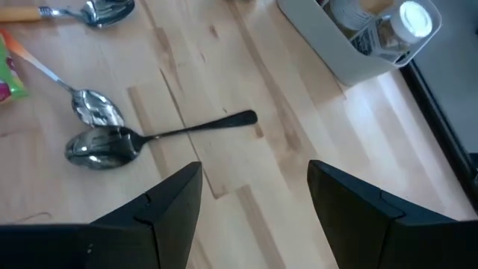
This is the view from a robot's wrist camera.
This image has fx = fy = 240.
Suppose I mirror this picture across its horizontal axis. Would the dark spoon at (105,148) then appear on the left or right?
Left
Would a small move of the gripper to the camera's left take it farther from the dark spoon at (105,148)?
No
